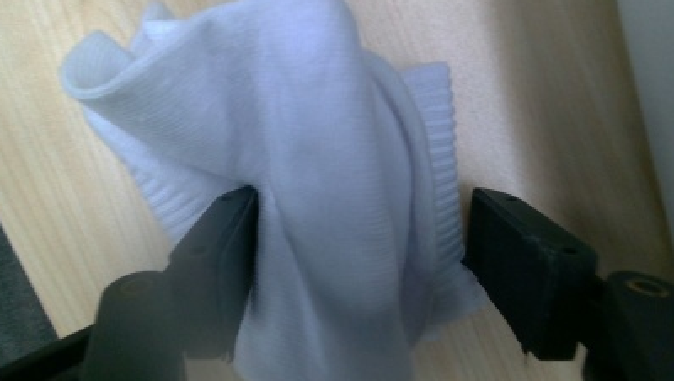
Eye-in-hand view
Prompt: is the spot at pixel (201, 91) nearer to camera compared to the spot at pixel (5, 246)
Yes or no?
Response: Yes

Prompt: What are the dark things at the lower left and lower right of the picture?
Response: The gripper's fingers

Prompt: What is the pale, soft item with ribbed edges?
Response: A piece of fabric, possibly a sock

Prompt: Depth ordering question: the spot at pixel (668, 184) in front of the spot at pixel (230, 260) relative to the camera? Yes or no?
Response: No

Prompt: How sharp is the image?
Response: The image is somewhat soft and grainy, with little fine detail.

Prompt: I'd like the distance from the camera to the crumpled white ribbed cloth at (312, 159). In centimeters, please. Number only.
Response: 8.7

